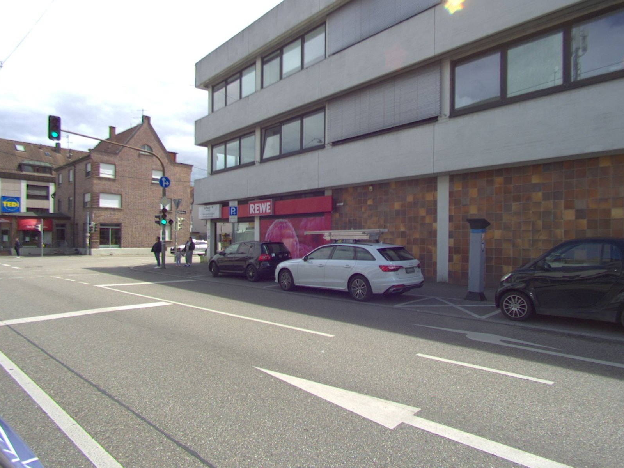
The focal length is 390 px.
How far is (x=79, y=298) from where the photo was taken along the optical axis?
9776 millimetres

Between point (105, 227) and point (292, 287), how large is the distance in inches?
1332

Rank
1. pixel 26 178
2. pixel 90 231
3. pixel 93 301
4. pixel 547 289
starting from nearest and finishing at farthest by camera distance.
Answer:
pixel 547 289
pixel 93 301
pixel 90 231
pixel 26 178

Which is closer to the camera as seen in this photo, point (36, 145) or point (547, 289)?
point (547, 289)

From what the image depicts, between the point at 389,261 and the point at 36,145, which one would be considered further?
the point at 36,145

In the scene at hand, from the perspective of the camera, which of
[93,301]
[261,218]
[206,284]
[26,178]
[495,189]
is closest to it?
[93,301]

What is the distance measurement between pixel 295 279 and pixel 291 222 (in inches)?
284

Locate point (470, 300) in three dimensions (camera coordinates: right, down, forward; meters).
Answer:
(3.76, 1.54, 9.30)

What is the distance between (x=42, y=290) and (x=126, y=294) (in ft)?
8.96

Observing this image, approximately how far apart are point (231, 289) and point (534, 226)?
8.84 m

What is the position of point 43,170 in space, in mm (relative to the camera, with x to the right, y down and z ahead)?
(-38910, -8923, 55991)

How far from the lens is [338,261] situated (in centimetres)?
1030

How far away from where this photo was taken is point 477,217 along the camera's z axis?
974cm

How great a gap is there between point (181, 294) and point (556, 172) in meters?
10.6

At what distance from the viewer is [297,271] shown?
1131 cm

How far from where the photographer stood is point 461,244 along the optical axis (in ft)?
40.0

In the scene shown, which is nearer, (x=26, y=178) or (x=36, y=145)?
(x=26, y=178)

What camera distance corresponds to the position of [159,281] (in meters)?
14.4

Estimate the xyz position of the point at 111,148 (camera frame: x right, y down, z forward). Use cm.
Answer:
(-2281, -952, 4400)

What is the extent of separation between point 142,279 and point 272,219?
6.75m

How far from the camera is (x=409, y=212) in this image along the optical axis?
534 inches

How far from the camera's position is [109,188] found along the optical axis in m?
38.9

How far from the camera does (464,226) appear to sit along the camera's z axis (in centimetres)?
1211
